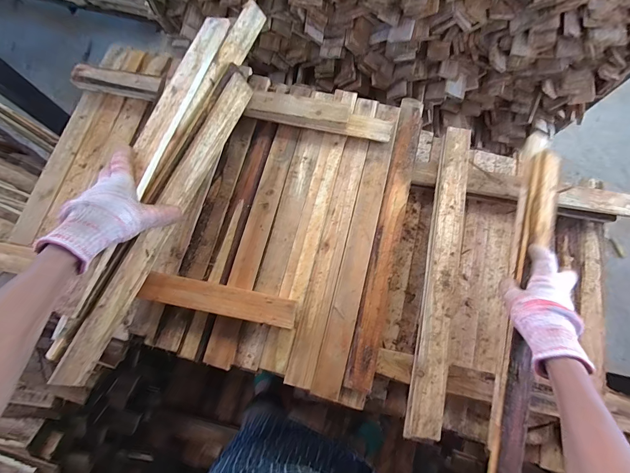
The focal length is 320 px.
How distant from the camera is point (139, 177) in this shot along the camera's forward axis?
1.440 feet

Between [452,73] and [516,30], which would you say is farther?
[452,73]

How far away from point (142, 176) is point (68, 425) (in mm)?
1136

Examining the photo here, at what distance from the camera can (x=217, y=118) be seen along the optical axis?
0.498m

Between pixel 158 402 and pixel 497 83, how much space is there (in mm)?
1851

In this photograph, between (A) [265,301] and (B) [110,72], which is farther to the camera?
(B) [110,72]

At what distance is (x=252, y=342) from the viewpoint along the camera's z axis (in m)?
0.479

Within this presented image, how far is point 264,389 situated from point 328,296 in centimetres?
90.1

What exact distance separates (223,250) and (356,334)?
0.809 feet

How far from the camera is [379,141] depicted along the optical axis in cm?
56.5

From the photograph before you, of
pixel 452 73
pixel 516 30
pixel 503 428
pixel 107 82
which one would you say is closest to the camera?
pixel 503 428

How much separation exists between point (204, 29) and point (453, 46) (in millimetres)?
939

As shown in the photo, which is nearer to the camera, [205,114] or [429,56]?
[205,114]

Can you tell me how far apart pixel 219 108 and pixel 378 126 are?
26.5 cm

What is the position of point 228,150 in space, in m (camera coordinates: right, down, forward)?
(-0.152, -0.152, 0.565)

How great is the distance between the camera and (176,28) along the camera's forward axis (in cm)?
122.8

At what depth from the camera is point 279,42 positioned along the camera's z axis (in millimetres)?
1185

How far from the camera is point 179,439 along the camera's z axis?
125.6 cm

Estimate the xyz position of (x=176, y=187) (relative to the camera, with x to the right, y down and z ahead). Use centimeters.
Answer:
(-20.1, -7.0, 46.4)

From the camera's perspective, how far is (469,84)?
118.9 centimetres

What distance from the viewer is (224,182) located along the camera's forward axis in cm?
55.2

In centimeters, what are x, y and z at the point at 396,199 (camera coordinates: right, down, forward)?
(13.5, -6.1, 53.4)

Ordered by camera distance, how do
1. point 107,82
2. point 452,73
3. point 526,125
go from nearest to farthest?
point 107,82, point 452,73, point 526,125
